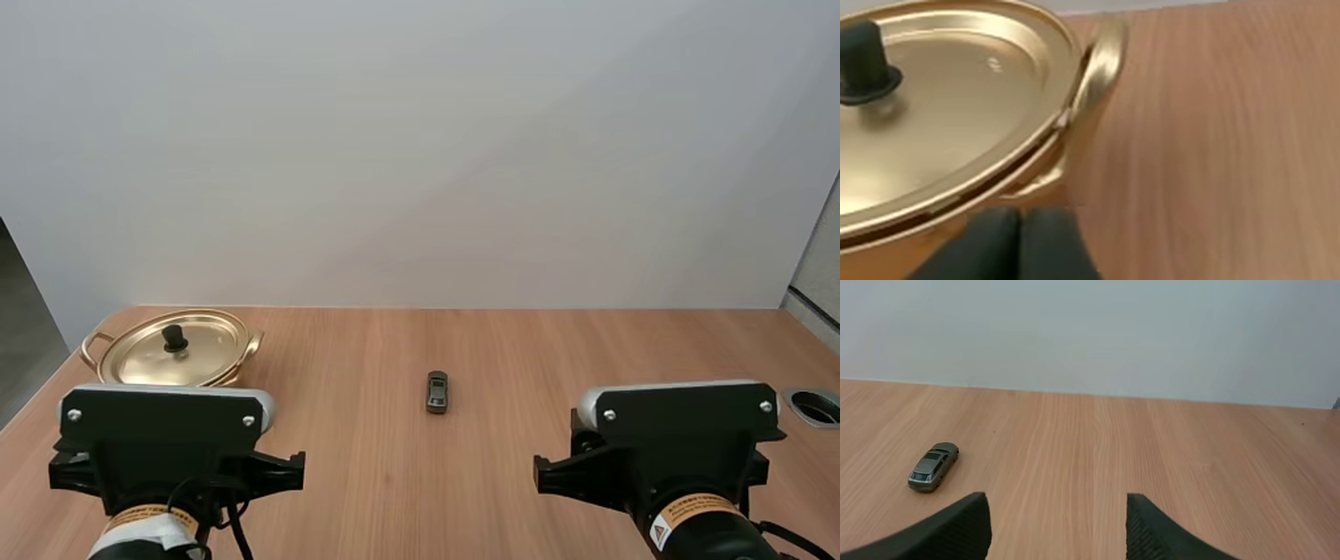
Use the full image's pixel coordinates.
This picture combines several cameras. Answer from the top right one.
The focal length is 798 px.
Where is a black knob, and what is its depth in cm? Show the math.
Pixel: (861, 62)
Endpoints: (842, 25), (874, 101)
Size in pixels = √((874 - 842)² + (101 - 25)²) = 82 px
Physical size ≈ 3.1 cm
Distance from the camera = focal length × physical size / size in pixels = 798 × 3.1 / 82 = 30.2 cm
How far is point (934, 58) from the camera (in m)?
0.330
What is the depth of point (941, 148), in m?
0.274
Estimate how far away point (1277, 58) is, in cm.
42.2
